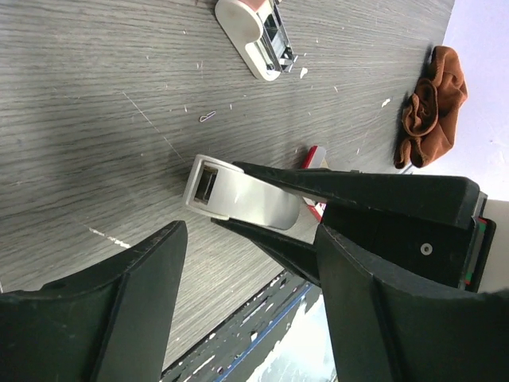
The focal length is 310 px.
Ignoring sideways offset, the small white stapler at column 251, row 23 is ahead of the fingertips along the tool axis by 2.9 inches.
